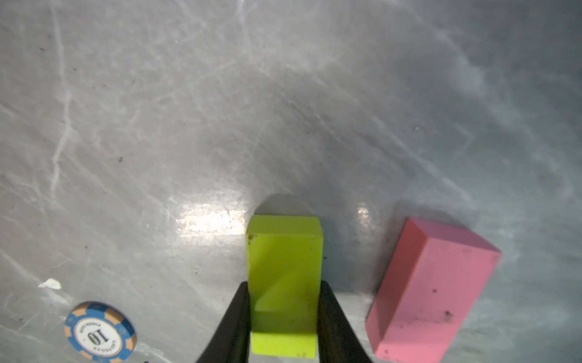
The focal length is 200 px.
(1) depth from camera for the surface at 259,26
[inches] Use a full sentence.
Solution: The depth of the surface at 259,26 is 2.8 in.
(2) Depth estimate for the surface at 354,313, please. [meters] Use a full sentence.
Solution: In this image, the depth of the surface at 354,313 is roughly 0.105 m.
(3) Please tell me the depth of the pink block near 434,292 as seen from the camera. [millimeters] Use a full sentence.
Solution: The pink block near 434,292 sits 80 mm from the camera.
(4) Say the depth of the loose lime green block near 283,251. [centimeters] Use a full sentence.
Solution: The range from the camera to the loose lime green block near 283,251 is 7.8 cm.
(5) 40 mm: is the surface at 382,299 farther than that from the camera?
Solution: Yes.
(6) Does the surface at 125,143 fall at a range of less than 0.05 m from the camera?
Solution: No.
